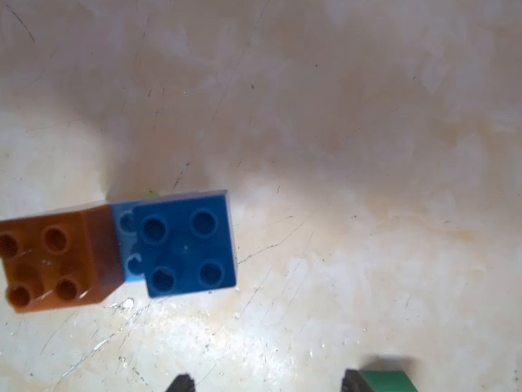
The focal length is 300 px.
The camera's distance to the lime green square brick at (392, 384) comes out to 18.9 centimetres.
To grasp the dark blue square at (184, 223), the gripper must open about 3.1 centimetres.
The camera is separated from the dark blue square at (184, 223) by 10.0 centimetres.
